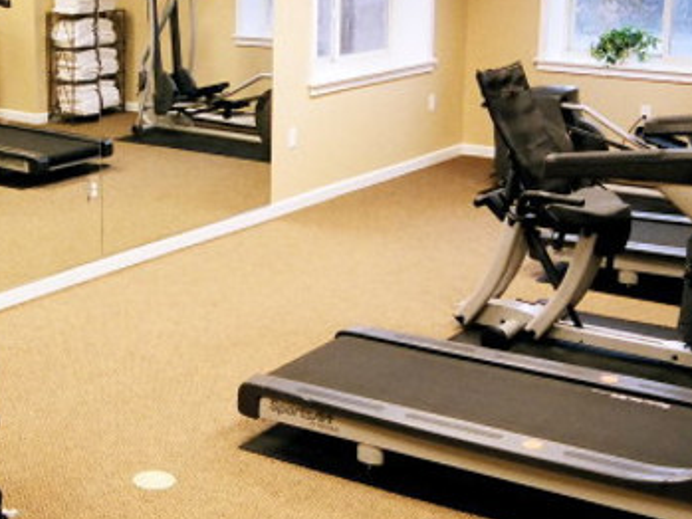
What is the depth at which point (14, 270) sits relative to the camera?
18.3 feet

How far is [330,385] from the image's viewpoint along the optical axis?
4.14m

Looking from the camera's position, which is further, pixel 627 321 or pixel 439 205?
pixel 439 205

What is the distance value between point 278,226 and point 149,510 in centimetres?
346

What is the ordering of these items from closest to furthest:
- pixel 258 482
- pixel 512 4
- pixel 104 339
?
pixel 258 482
pixel 104 339
pixel 512 4

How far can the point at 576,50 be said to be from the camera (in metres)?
8.90

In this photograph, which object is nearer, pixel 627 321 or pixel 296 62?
pixel 627 321

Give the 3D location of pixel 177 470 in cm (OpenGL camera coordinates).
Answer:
(-54, -67, -395)

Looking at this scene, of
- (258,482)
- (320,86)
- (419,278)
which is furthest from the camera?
(320,86)

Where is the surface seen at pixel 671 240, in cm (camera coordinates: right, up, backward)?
(156, 10, -623)

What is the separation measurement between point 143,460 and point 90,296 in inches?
70.6

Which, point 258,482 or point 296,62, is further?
point 296,62

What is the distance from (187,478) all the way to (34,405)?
2.59 feet

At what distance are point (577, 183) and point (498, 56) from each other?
3.88m

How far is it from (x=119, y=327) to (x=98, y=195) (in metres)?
1.13

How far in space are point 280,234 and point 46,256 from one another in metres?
1.50

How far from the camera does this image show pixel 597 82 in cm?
866

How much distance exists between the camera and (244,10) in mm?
6890

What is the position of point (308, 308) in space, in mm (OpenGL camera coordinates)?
(-172, -217, -5585)

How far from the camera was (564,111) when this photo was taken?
6.33 metres

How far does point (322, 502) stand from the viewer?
3794 mm

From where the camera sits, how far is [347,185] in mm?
7893

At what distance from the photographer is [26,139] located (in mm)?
5613
